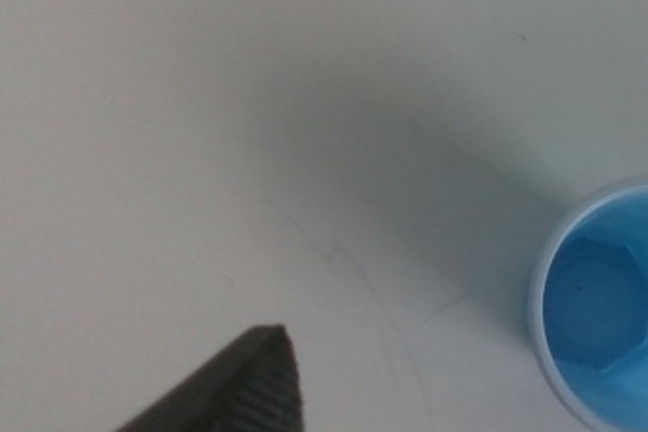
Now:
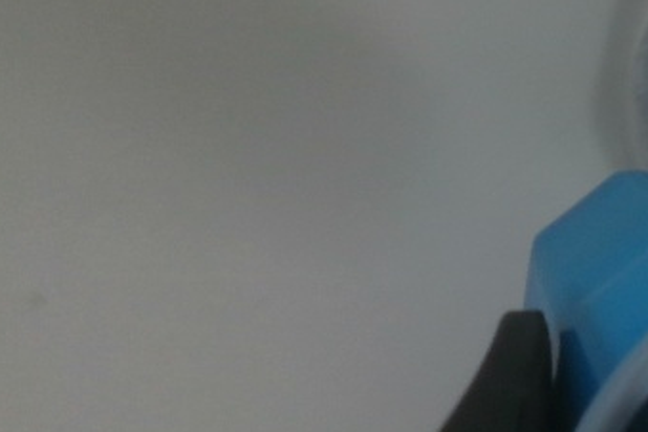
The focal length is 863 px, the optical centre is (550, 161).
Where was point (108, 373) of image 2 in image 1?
[552, 97]
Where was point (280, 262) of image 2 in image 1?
[647, 51]
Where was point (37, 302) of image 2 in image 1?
[520, 51]
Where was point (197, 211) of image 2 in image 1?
[605, 15]
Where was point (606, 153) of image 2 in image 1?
out of view
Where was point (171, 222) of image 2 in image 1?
[591, 19]
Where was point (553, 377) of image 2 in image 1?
on the gripper
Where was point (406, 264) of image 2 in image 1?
out of view
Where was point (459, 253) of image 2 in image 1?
out of view
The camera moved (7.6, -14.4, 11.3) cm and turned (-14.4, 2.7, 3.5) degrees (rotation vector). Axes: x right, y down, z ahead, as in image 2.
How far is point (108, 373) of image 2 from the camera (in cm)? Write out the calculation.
In image 1: (552, 97)
Lens distortion: small
Without the rotation = (552, 97) rotated by (14.4, -2.7, -3.5) degrees = (499, -129)
Parallax in y = -129 - 373 = -502 px
Pixels from centre = -129 - 161 = -290 px
Depth = (focal length * move down - pixels from centre * move ahead) / parallax = (863 * (-14.4) - (-290) * 11.3) / (-502) = (-12427.2 - (-3277)) / (-502) = -9150.2 / (-502) = 18.2 cm
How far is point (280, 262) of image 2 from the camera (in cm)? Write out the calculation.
In image 1: (647, 51)
Lens distortion: small
Without the rotation = (647, 51) rotated by (14.4, -2.7, -3.5) degrees = (597, -186)
Parallax in y = -186 - 262 = -448 px
Pixels from centre = -186 - 161 = -347 px
Depth = (focal length * move down - pixels from centre * move ahead) / parallax = (863 * (-14.4) - (-347) * 11.3) / (-448) = (-12427.2 - (-3921.1)) / (-448) = -8506.1 / (-448) = 19.0 cm
